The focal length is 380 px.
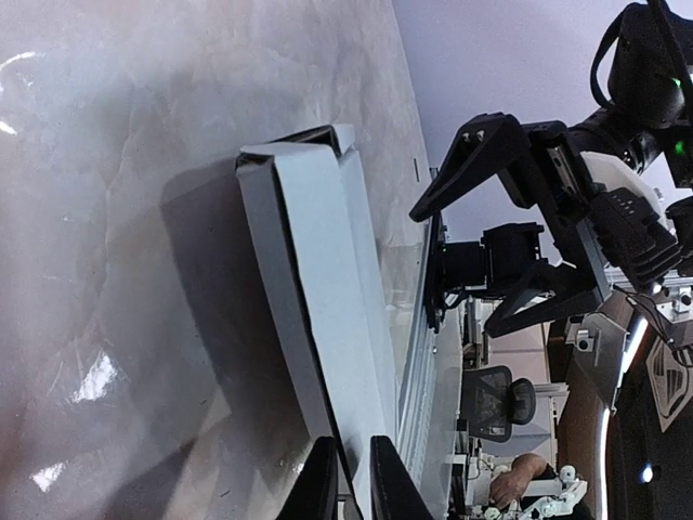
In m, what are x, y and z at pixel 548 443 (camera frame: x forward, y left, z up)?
(2.696, -1.710, -1.556)

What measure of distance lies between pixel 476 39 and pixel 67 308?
58.1 centimetres

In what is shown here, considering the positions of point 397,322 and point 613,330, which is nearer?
point 397,322

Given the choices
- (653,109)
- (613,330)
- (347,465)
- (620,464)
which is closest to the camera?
(347,465)

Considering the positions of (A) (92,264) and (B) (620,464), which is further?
(B) (620,464)

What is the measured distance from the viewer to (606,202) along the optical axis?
0.494 feet

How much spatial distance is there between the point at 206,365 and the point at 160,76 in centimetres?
8.2

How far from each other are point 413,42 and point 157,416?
567 millimetres

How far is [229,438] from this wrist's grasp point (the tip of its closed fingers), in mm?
41

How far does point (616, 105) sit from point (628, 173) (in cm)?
8.2

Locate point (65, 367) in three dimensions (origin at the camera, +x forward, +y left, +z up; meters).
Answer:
(0.060, 0.056, -0.021)

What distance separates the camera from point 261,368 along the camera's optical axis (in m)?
0.128

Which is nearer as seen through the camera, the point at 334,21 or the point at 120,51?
the point at 120,51

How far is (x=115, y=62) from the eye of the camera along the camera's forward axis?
7.2cm

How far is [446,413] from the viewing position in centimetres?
61.1

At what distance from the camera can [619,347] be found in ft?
2.259

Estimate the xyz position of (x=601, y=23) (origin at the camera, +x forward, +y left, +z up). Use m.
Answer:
(0.406, -0.380, 0.356)

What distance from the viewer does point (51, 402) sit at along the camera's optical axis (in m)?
0.055

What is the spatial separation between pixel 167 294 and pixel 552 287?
0.756 feet

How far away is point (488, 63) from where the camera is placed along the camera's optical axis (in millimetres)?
492

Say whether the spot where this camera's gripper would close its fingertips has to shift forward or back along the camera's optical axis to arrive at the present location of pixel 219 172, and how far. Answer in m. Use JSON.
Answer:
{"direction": "forward", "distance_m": 0.018}

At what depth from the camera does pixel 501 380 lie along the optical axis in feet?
7.391

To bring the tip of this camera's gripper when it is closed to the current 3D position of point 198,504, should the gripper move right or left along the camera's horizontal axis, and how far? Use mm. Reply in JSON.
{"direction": "left", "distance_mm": 44}

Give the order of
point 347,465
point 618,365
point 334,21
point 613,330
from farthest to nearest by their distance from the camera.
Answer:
point 613,330 → point 618,365 → point 334,21 → point 347,465

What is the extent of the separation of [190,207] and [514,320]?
0.675ft

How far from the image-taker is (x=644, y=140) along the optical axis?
19.4 cm

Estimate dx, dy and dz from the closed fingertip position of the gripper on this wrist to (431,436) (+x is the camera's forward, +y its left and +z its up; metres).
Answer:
(0.361, -0.108, -0.177)
